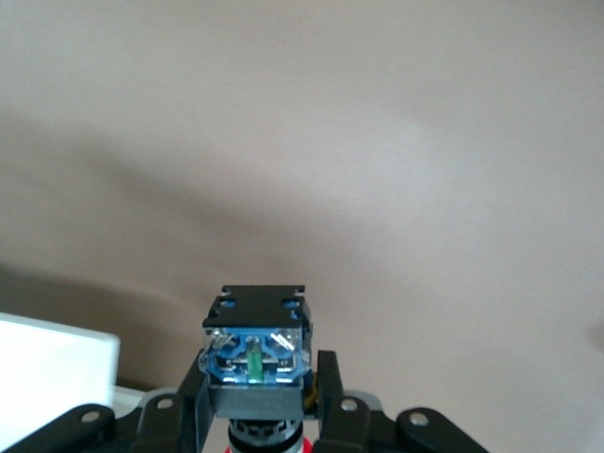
How far is the red button at (257,351) from where the picture was taken? Answer in a sentence. The picture puts the red button at (257,351) at a depth of 13.2 centimetres.
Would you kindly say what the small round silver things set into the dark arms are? Screw or bolt heads
Work out how far point (419,397) is from the camera's viewpoint. Answer in a sentence. Looking through the camera, point (419,397) is about 38.6 centimetres away.
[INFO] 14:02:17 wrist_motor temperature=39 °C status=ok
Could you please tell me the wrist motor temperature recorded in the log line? The wrist motor temperature recorded is 39 °C.
For the log: distance between point (264,339) and the red button at (257,351)? Answer in a sentence. The estimated distance from the red button at (257,351) to point (264,339) is 0.4 centimetres.
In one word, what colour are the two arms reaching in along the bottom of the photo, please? Black
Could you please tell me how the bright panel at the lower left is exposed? Overexposed, nearly pure white
